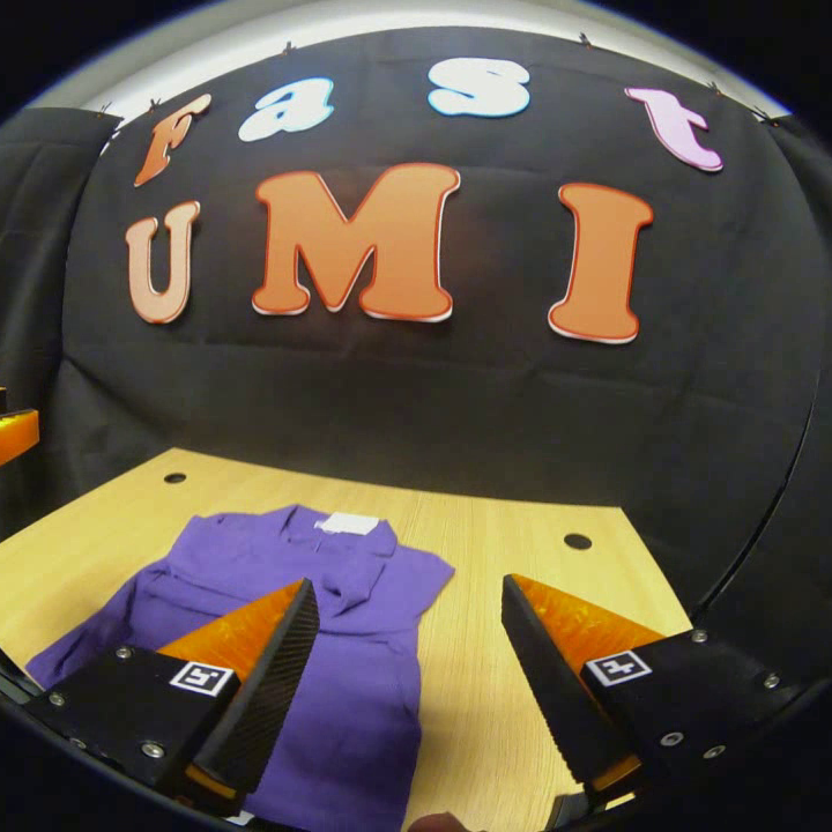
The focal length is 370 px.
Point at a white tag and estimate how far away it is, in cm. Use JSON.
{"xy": [350, 524], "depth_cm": 61.4}
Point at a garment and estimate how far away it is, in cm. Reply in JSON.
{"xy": [365, 631], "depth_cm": 36.1}
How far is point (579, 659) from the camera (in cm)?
7.5
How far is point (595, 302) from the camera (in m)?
0.500
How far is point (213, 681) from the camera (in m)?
0.062
